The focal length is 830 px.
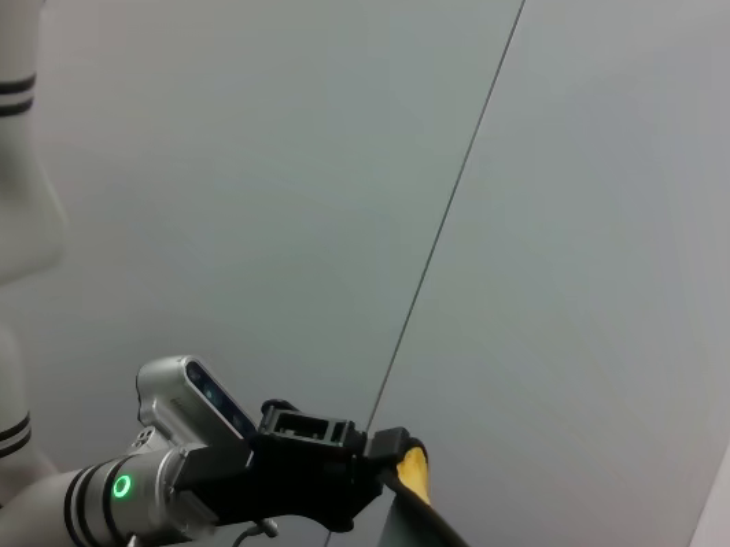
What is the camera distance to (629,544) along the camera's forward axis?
2.917 ft

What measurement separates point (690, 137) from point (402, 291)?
340 millimetres

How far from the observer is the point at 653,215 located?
33.58 inches

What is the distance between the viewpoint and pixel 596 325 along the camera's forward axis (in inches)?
33.59

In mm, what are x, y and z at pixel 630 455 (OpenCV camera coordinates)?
(283, 195, 877)

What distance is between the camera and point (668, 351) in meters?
0.873

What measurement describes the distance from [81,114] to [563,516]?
0.615m

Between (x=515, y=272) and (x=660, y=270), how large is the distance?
6.34 inches

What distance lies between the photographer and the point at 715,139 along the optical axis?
857 millimetres

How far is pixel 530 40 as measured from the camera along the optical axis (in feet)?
2.649

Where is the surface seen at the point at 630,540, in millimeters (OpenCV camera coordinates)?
(287, 290, 889)

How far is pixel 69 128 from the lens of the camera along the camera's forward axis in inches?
29.03

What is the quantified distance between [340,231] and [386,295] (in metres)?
0.077

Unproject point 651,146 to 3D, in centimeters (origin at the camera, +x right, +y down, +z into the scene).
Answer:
(29.2, -13.0, 84.4)

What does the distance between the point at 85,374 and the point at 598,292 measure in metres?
0.505

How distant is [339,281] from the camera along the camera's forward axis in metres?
0.796

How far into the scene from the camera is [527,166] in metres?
0.821

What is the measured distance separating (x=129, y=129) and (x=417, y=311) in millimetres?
314
